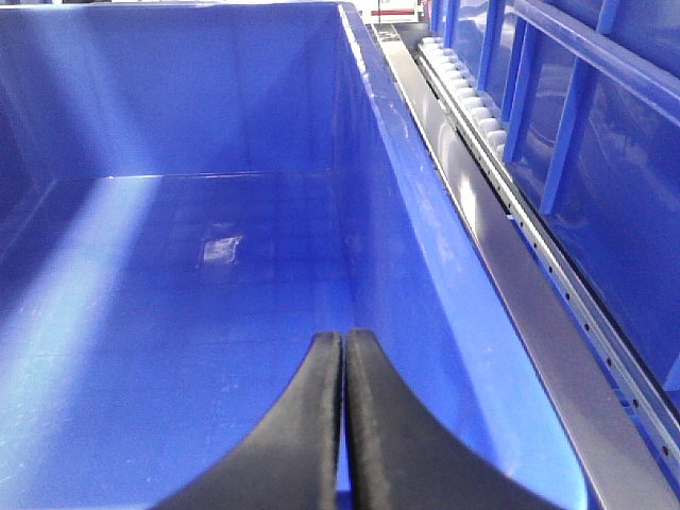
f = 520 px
(1) Is the camera closer to point x=146, y=291 than to point x=337, y=375?
Solution: no
(2) Check whether the distance from the camera to point x=140, y=28 exceeds 0.2 m.
Solution: yes
(3) What's the camera's distance to the blue bin at x=169, y=244? Tell me briefly.
Solution: I'd say 0.460 m.
(4) Who's farther from the camera here, point x=335, y=124 or point x=243, y=294? Tell me briefly.
Solution: Point x=335, y=124 is further away.
